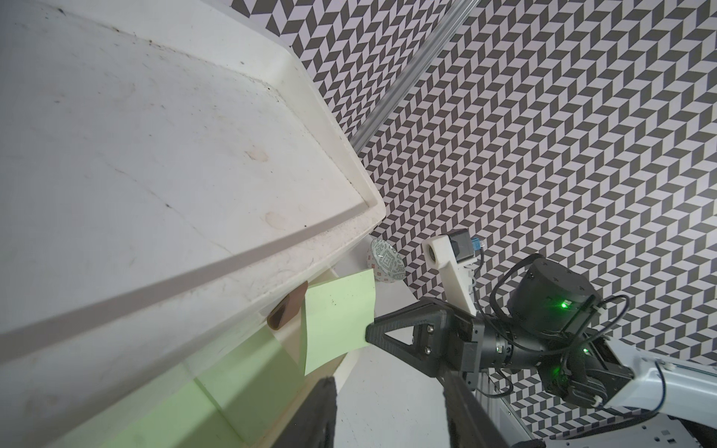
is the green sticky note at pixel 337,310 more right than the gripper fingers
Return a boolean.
False
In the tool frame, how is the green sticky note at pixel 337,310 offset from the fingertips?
3.7 cm left, then 6.1 cm down, then 10.6 cm forward
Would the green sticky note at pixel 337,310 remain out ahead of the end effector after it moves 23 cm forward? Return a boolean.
False
